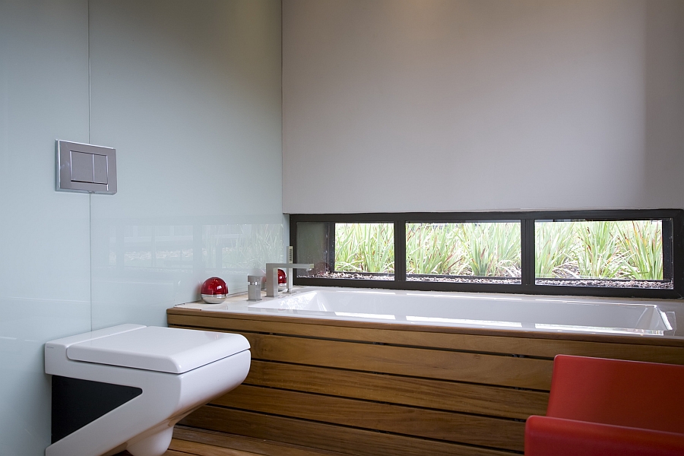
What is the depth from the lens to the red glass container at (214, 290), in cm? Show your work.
Opposite edges: (200, 290), (228, 290)
Actual size across the line of sight ≈ 14.5 cm
Size in pixels = 228 − 200 = 28 px
Focal length ≈ 510 px
Distance = focal length × actual size ÷ size in pixels = 510 × 14.5 ÷ 28 = 264.1 cm
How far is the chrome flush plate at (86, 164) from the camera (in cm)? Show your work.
Opposite edges: (56, 167), (116, 167)
Actual size across the line of sight ≈ 24.2 cm
Size in pixels = 116 − 56 = 60 px
Distance = focal length × actual size ÷ size in pixels = 510 × 24.2 ÷ 60 = 205.7 cm
